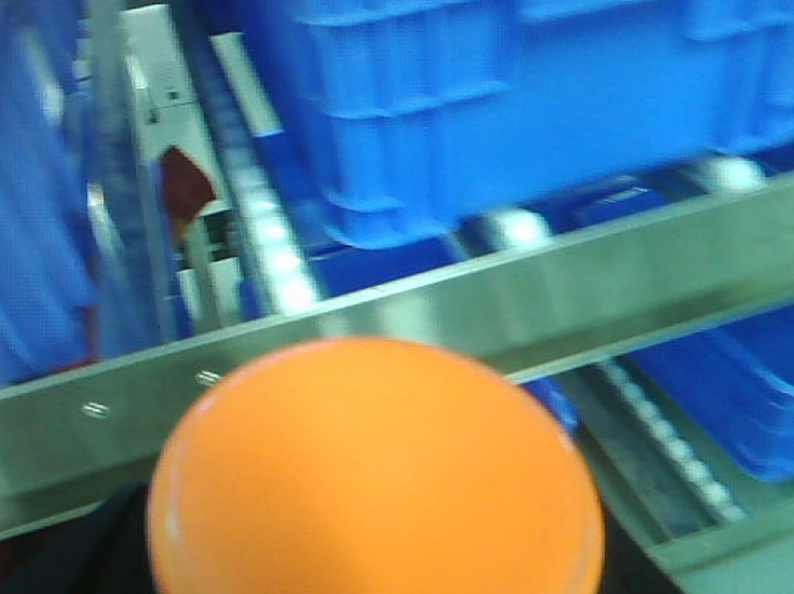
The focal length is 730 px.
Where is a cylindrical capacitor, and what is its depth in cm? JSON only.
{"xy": [376, 513], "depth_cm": 7.6}
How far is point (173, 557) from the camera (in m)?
0.07
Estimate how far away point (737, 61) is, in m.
0.43
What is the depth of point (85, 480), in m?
0.38
